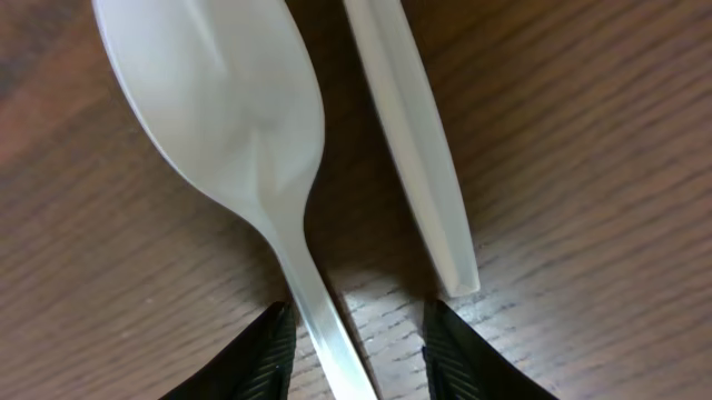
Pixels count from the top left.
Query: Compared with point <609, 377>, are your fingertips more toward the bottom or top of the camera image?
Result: top
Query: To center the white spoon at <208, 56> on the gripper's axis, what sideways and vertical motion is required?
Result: left: 3 centimetres / up: 7 centimetres
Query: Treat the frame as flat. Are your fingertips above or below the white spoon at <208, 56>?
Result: below
